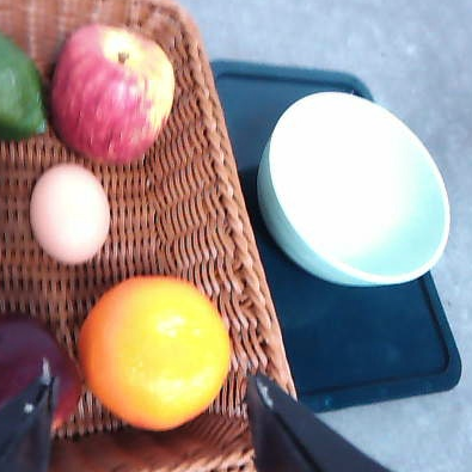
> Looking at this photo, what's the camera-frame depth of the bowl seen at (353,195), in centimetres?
41.5
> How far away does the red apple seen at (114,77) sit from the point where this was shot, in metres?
0.290
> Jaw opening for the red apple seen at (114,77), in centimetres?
6.8
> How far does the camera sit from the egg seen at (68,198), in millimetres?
292
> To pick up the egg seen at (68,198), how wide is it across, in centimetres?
4.3
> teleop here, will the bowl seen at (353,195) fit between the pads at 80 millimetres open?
No.
